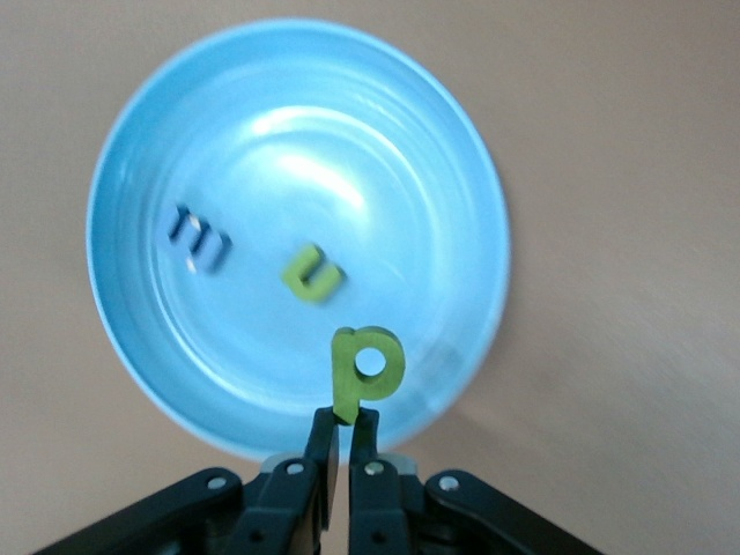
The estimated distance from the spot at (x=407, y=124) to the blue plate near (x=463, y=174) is 3 cm.
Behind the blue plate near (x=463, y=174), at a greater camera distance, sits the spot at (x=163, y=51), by 4 cm.
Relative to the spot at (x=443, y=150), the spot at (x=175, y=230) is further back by 3 cm.
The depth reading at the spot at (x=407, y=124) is 20 cm.
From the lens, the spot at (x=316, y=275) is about 22 cm away.
